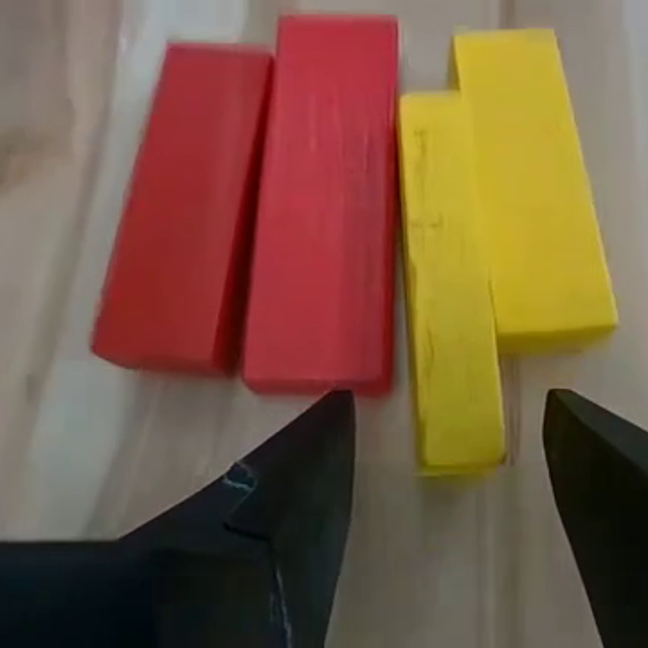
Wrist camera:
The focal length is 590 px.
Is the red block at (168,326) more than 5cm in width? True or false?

False

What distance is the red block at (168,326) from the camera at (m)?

0.115m

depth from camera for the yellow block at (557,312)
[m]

0.117m

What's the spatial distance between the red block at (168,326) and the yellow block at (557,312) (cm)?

7.7cm

